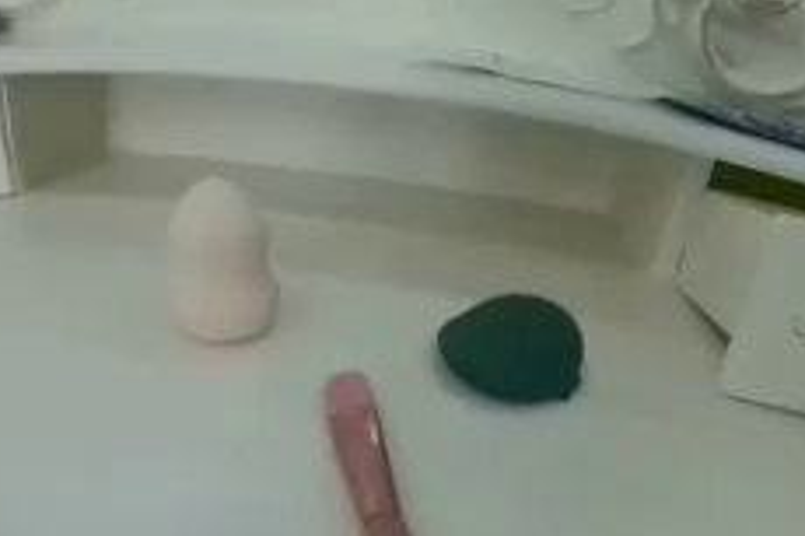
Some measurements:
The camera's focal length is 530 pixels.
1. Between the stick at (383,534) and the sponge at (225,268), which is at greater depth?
the sponge
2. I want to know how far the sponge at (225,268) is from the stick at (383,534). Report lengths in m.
0.103 meters
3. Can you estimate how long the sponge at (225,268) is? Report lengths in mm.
59 millimeters
